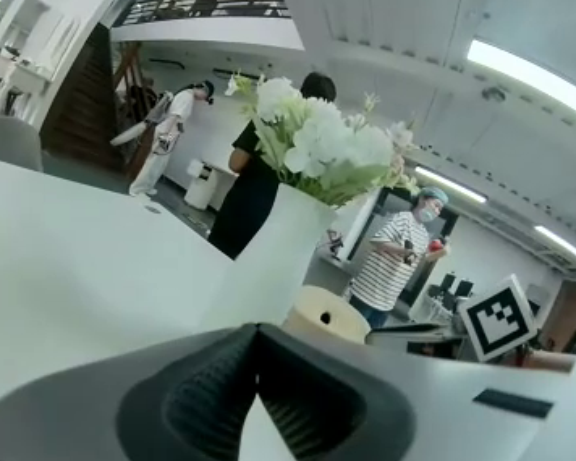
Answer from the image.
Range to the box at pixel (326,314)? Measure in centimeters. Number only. 45.7
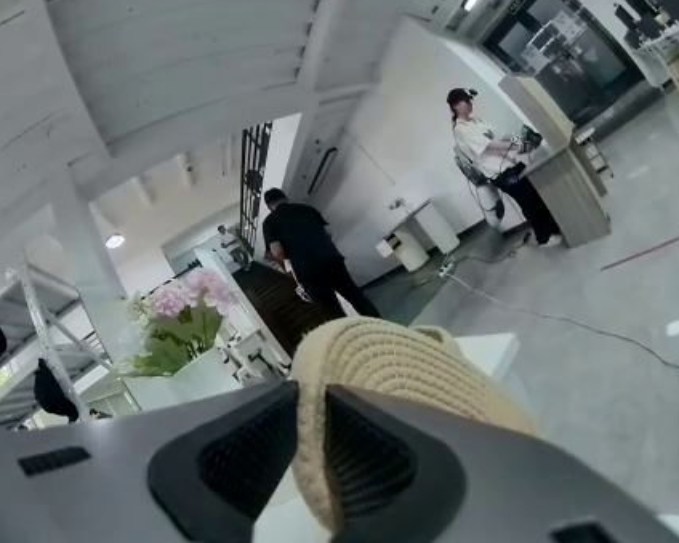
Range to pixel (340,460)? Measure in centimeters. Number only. 9.4
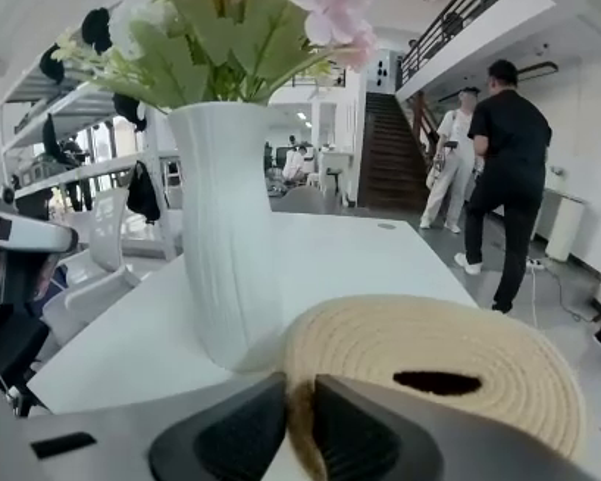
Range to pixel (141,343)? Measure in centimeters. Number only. 22.9
